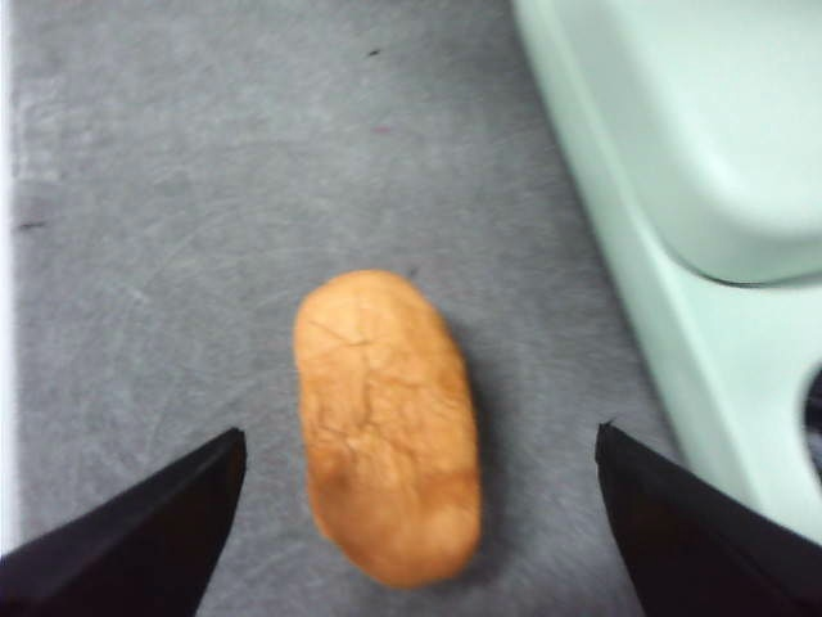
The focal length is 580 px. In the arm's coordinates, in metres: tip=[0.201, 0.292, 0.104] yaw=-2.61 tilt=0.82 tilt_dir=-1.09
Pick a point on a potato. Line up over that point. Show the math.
Potato: pixel (389, 424)
Where the gripper would land: (415, 473)
Error right in the image ≈ -0.008 m
Error up in the image ≈ 0.013 m
Image right, in the arm's axes = (cos(yaw), sin(yaw)) = (cos(-2.61), sin(-2.61)) = (-0.862, -0.507)
Image up, in the arm's axes = (-sin(yaw), cos(yaw)) = (0.507, -0.862)
Move = error right * image right + error up * image up = -0.008 * (-0.862, -0.507) + 0.013 * (0.507, -0.862) = (0.013, -0.007) m
New position = tip + move = (0.201, 0.292) + (0.013, -0.007) = (0.214, 0.285) m
Length of the move = sqrt(0.013^2 + (-0.007)^2) = 0.015 m
Lined up to begin with (within 0.02 m)? 0.015 < 0.02, so yes
